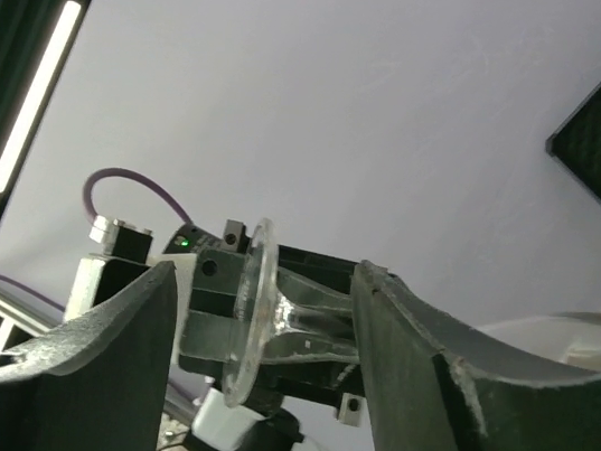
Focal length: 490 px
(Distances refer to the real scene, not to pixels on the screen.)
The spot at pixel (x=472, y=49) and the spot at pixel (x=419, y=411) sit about 74.6 centimeters from each other.
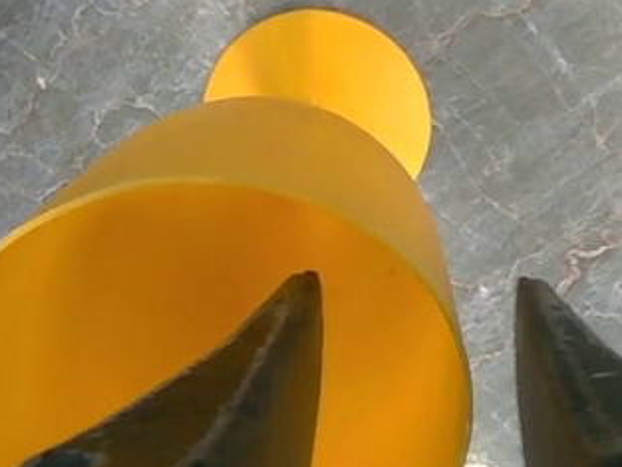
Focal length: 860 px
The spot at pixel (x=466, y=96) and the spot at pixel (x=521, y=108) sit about 1.9 centimeters from each other.
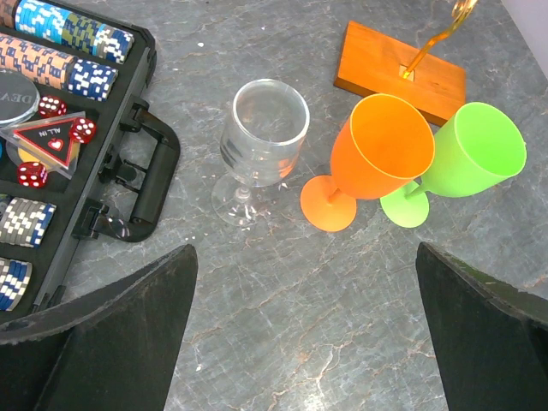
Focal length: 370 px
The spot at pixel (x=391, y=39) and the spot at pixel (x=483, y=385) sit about 58.2 centimeters from each other.
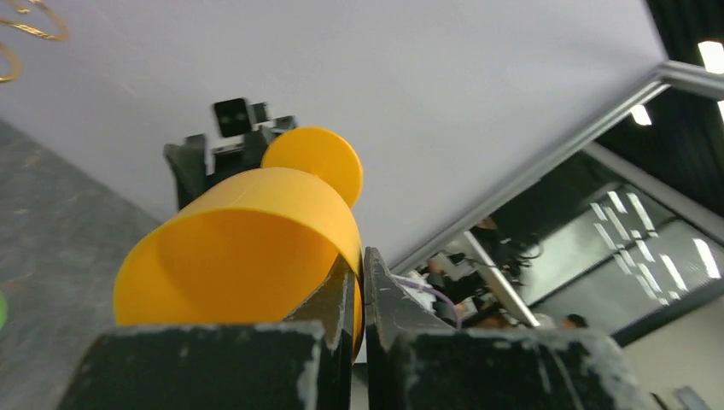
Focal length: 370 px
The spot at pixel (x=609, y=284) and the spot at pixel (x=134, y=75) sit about 415.4 centimeters from each other.
